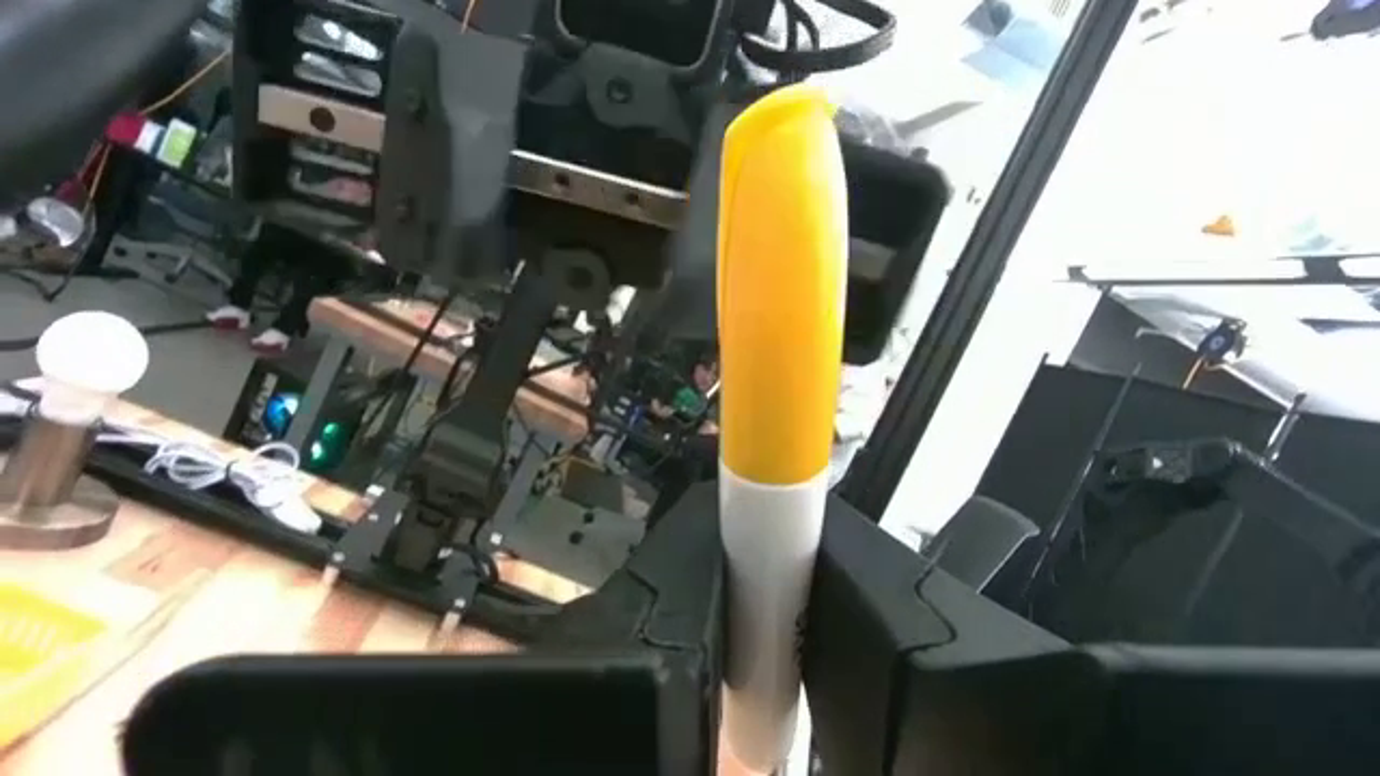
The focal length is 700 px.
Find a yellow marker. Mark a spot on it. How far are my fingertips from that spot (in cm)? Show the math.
Where the fingertips would meet: at (759, 516), depth: about 11.0 cm
Yellow marker: at (783, 190), depth: about 6.6 cm
Forward = object depth - fingertip depth = 6.6 - 11.0 = -4.4 cm
Right of the fingertips: about -0.2 cm
Down from the fingertips: about -3.8 cm
Distance = sqrt(forward^2 + right^2 + down^2) = sqrt((-4.4)^2 + (-0.2)^2 + (-3.8)^2) = 5.8 cm
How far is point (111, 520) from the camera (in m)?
0.512
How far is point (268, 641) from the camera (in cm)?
48.0
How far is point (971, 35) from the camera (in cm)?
264.1
